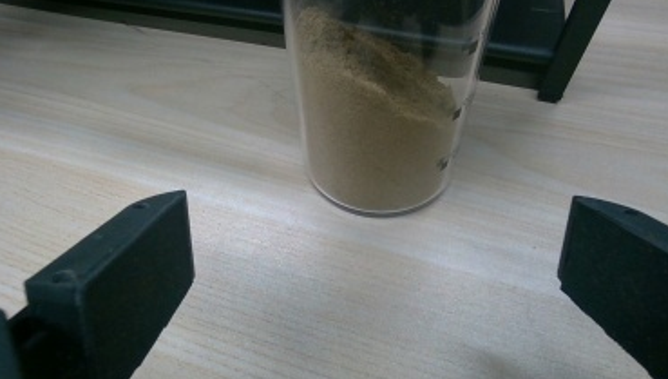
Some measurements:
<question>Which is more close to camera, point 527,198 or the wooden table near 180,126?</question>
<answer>Point 527,198 is nearer the lens.</answer>
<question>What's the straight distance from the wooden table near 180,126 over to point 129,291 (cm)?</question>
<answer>It comes to 13.9 centimeters.</answer>
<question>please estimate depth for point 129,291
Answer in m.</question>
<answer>0.068 meters from the camera.</answer>
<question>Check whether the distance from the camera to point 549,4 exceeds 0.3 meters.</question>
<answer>no</answer>
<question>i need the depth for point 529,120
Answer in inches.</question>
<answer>Approximately 7.2 inches.</answer>
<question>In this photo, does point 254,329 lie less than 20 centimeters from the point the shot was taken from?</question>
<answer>yes</answer>
